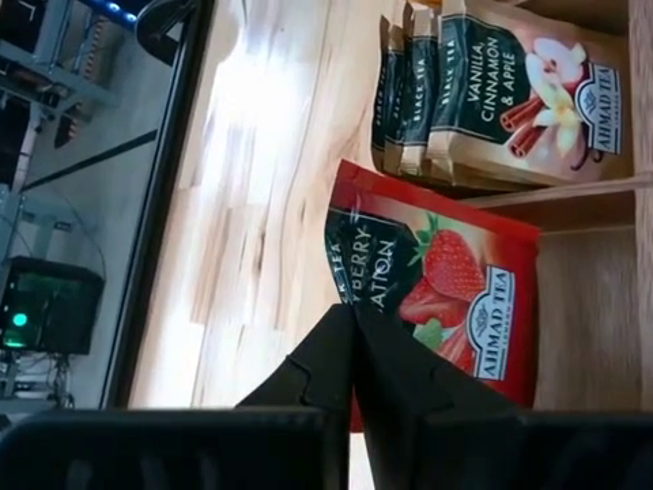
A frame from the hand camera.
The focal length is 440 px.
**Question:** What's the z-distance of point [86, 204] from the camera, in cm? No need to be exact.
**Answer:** 304 centimeters

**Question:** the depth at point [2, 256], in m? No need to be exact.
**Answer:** 2.22 meters

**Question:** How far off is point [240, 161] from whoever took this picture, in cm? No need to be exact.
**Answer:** 35 centimeters

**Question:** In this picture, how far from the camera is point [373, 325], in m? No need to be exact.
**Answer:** 0.09 meters

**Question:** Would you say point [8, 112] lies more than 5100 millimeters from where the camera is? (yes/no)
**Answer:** no

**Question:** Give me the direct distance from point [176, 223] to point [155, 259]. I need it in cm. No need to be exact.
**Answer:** 4 centimeters

